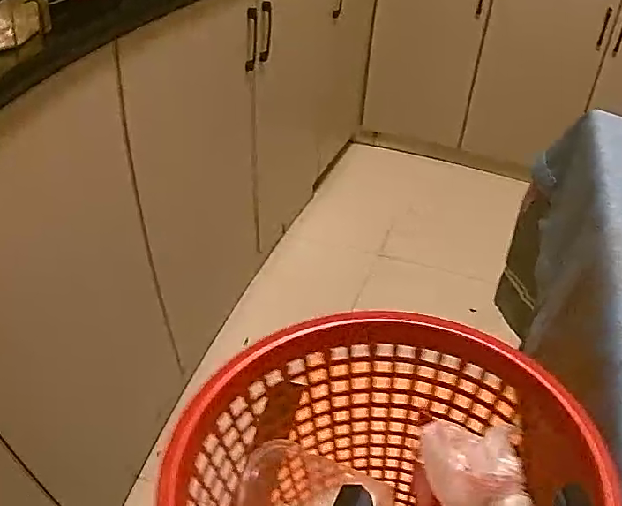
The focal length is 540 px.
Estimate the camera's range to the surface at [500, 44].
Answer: approximately 151.1cm
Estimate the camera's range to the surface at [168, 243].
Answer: approximately 93.4cm
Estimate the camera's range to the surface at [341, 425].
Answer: approximately 30.5cm
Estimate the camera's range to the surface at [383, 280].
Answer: approximately 137.6cm
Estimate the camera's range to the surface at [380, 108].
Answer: approximately 181.8cm
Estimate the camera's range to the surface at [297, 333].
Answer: approximately 27.7cm
